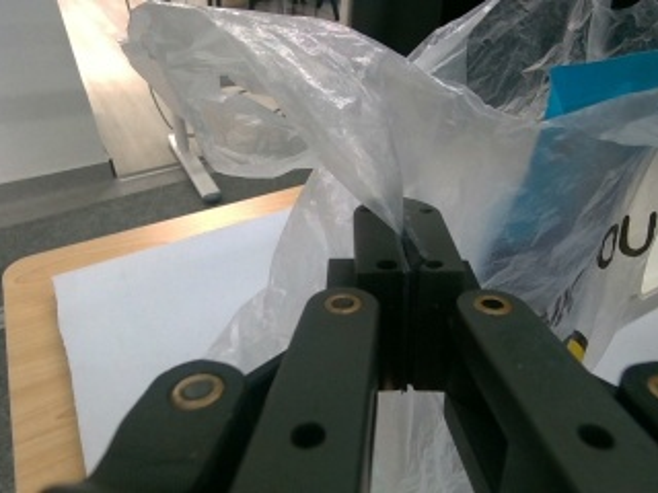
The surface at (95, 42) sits 2.72 meters from the camera.
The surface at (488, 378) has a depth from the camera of 0.06 meters.
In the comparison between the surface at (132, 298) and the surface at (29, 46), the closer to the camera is the surface at (132, 298).
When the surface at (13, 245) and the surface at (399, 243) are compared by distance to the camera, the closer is the surface at (399, 243).
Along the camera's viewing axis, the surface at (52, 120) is 1.49 meters out.
